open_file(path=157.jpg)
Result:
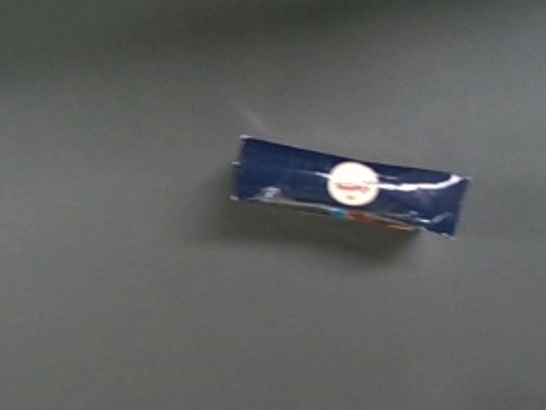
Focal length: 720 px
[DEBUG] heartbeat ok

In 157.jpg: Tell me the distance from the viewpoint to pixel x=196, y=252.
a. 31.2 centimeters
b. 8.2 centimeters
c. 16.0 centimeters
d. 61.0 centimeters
d. 61.0 centimeters
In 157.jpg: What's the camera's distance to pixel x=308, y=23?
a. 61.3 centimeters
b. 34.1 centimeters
a. 61.3 centimeters
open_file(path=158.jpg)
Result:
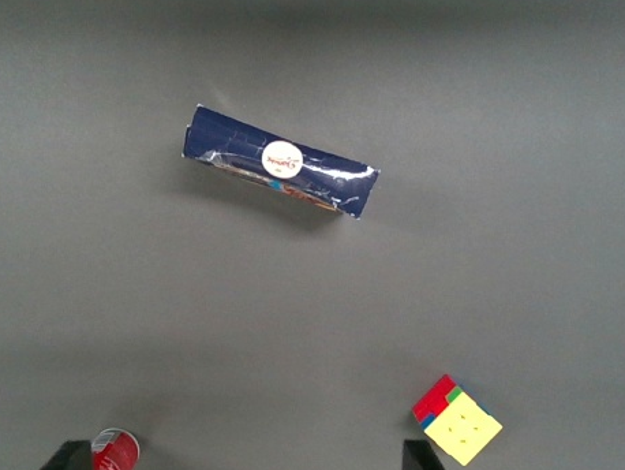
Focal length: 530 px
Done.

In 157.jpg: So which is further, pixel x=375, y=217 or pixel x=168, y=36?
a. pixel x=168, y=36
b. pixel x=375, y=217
a. pixel x=168, y=36
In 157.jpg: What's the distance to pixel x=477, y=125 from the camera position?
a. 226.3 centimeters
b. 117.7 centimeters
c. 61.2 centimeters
c. 61.2 centimeters
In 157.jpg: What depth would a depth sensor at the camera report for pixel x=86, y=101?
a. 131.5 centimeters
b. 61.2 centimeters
b. 61.2 centimeters
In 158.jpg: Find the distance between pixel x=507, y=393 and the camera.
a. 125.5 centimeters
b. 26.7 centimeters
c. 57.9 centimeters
c. 57.9 centimeters
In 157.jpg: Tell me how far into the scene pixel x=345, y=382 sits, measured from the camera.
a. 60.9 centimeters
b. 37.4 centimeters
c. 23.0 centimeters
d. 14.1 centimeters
a. 60.9 centimeters
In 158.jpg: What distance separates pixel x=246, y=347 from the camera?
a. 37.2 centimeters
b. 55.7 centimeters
b. 55.7 centimeters
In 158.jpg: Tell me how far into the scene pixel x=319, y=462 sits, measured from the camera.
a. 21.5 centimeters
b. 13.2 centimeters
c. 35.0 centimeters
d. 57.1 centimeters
d. 57.1 centimeters
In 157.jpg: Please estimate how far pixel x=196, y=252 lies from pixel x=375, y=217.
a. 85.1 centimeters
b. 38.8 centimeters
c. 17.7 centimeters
c. 17.7 centimeters
